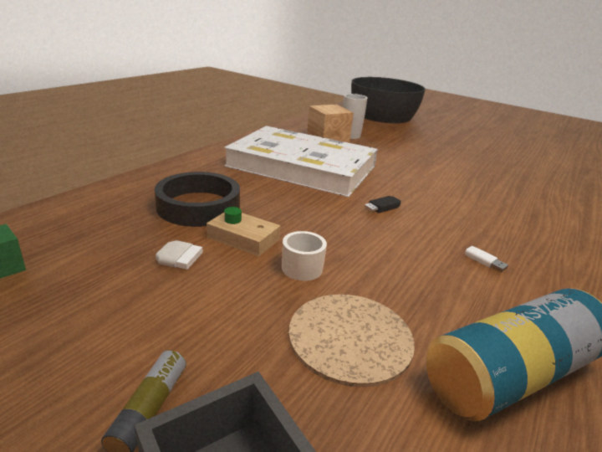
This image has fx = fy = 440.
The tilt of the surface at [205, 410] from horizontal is 89°.
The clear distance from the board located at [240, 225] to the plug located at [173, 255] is 2.6 centimetres.
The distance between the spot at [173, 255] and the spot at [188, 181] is 15.2 centimetres.
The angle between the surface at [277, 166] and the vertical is 0°.
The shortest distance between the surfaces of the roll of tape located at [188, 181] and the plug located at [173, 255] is 4.2 centimetres.
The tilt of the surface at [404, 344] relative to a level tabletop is 0°.
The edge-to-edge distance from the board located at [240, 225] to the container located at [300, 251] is 2.4 centimetres.
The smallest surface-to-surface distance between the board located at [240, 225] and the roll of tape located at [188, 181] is 0.4 centimetres.
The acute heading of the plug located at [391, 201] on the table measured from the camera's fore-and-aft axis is 53°.
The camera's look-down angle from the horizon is 29°.
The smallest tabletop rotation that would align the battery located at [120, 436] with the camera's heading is 11°.
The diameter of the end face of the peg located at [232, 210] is 1.7 centimetres.
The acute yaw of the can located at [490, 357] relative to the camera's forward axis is 59°.
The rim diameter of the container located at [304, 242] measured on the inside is 3.3 centimetres.
